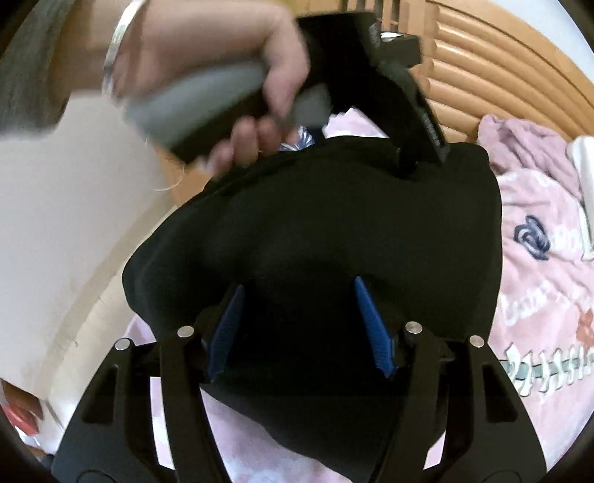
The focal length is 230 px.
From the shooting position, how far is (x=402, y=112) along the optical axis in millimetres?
114

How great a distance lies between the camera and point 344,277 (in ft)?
0.40

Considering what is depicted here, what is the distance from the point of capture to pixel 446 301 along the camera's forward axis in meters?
0.11

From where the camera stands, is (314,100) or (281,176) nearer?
(314,100)

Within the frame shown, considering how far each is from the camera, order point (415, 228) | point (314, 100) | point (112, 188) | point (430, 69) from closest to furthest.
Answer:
point (314, 100) < point (415, 228) < point (430, 69) < point (112, 188)

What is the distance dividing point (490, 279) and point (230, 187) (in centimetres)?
20.2

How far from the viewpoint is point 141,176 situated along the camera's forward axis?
748 mm

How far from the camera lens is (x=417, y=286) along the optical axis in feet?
0.38

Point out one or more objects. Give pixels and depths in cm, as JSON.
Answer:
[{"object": "black garment", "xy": [335, 230], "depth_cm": 14.0}]

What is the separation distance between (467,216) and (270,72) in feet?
0.55

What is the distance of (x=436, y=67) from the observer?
0.39 m

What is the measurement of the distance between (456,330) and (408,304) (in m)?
0.04

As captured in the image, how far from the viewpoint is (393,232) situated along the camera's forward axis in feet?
0.45

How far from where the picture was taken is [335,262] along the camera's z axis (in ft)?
0.41

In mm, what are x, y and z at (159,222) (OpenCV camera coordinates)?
(-624, -80, 904)

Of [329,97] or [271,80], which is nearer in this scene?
[271,80]

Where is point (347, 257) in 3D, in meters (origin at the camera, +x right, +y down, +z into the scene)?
(0.028, 0.009, 0.128)

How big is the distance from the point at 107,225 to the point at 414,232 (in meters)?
0.95
